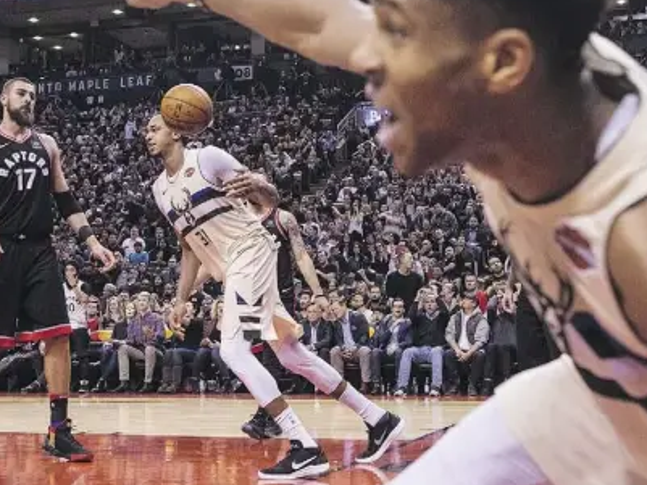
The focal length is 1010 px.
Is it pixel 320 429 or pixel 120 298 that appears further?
pixel 120 298

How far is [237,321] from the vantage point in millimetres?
5063

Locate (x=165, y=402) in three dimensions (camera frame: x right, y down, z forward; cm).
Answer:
(-158, 160, 1010)

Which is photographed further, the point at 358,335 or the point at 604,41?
the point at 358,335

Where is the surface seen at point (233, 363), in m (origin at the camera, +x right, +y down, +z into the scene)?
(-0.45, 0.60, 5.03)

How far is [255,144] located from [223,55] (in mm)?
5462

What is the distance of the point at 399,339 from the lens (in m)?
10.6

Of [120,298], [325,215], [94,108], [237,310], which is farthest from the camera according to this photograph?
[94,108]

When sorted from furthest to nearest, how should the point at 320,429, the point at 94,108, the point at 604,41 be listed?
the point at 94,108 → the point at 320,429 → the point at 604,41

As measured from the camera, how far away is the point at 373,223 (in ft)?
49.7

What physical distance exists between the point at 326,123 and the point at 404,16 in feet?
63.9

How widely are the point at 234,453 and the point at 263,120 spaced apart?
16103mm

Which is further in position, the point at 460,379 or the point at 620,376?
the point at 460,379

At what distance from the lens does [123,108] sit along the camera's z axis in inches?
921

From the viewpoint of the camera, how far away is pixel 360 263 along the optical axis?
43.8ft

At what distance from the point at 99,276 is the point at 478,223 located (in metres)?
5.72

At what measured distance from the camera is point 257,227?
5284 mm

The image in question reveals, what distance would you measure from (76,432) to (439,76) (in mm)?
6206

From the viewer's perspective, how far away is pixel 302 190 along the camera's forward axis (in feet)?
60.1

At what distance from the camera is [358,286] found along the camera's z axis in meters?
11.6

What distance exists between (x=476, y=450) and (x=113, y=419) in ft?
22.0

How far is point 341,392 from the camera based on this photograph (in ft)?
17.5

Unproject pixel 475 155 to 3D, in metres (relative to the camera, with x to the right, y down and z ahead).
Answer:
(0.19, -0.11, 1.28)
